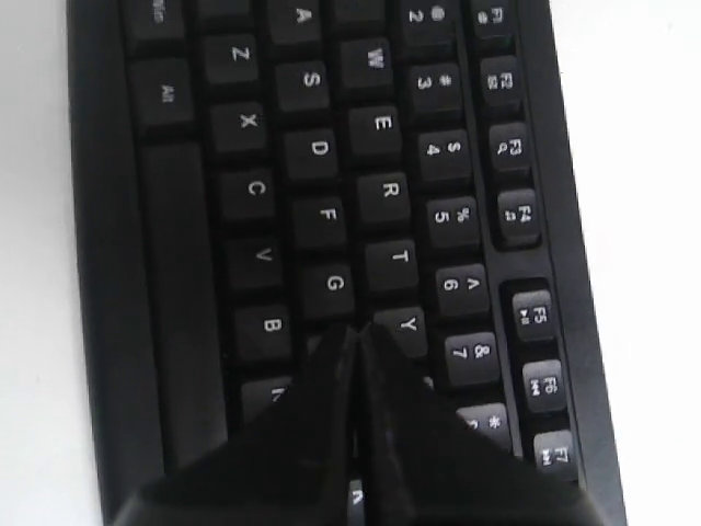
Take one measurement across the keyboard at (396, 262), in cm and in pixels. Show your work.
Physical span ≈ 14.4 cm
Edge pixels: (79, 262), (585, 262)
Span in pixels = 585 - 79 = 506 px
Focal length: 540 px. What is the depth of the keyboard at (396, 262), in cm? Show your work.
Distance = focal length × physical span / span in pixels = 540 × 14.4 / 506 = 15.4 cm
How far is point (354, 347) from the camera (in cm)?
10.2
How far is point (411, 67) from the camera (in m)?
0.154
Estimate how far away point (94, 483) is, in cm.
15.9
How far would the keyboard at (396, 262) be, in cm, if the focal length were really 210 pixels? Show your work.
Distance = focal length × physical span / span in pixels = 210 × 14.4 / 506 = 6.0 cm
